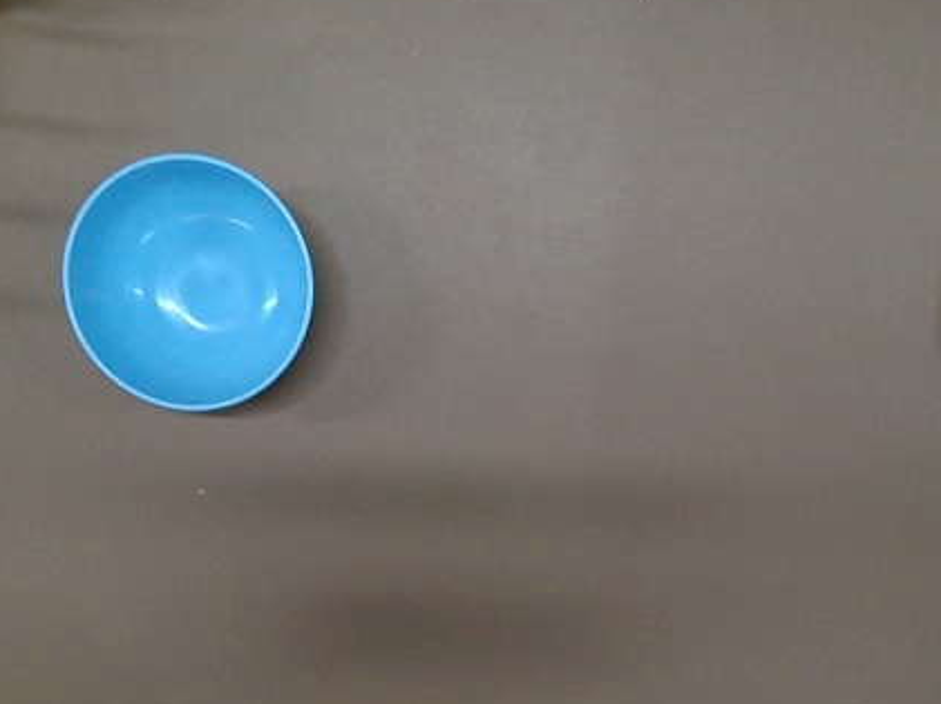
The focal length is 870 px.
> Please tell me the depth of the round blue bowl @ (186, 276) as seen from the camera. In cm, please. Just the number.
49.9
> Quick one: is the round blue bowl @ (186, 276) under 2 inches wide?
nope
